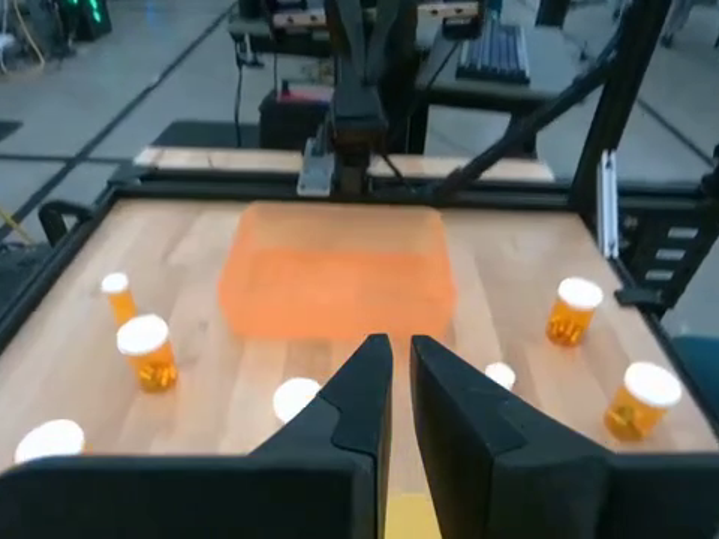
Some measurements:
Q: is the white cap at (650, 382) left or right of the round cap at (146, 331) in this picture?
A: Right.
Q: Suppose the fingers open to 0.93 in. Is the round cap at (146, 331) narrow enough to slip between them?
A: Nope.
